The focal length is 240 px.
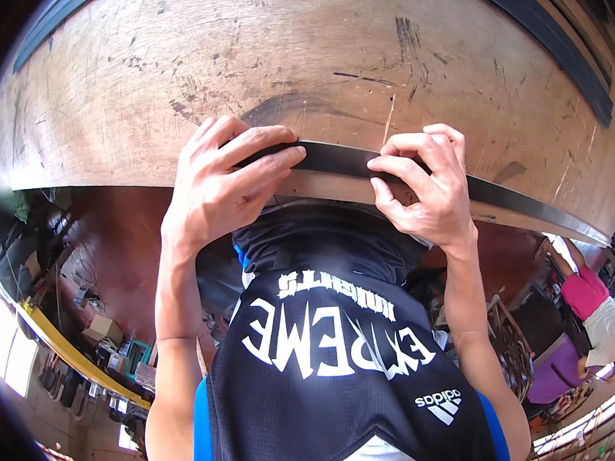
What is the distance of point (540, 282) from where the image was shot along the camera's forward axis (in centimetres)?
174.5

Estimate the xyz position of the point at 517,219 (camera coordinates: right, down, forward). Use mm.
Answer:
(334, -18, 268)

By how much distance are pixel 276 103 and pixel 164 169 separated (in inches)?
5.88

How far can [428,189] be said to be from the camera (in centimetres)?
17.8

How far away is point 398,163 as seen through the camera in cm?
18.4

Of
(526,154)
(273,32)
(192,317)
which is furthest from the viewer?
(192,317)

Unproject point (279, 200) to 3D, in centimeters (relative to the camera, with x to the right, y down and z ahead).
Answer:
(-5.1, -5.5, 42.6)

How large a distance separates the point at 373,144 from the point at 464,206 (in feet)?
0.37

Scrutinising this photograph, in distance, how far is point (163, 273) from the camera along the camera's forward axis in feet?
0.79

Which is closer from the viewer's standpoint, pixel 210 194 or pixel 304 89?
pixel 210 194

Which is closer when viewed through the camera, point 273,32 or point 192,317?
point 273,32

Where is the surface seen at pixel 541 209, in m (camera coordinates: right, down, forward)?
(0.388, -0.038, 0.249)

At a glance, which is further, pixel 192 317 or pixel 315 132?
pixel 192 317

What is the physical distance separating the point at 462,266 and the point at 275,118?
26.9 centimetres

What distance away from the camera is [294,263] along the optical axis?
35.8 centimetres

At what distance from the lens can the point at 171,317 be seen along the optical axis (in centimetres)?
26.9

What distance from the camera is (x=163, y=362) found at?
243 millimetres

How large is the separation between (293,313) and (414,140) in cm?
23.2

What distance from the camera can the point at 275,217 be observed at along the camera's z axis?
1.307ft

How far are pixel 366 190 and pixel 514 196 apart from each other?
23.3cm

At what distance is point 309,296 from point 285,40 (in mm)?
278

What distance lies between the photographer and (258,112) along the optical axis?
20.2cm

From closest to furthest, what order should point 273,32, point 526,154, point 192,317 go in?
point 273,32 < point 526,154 < point 192,317
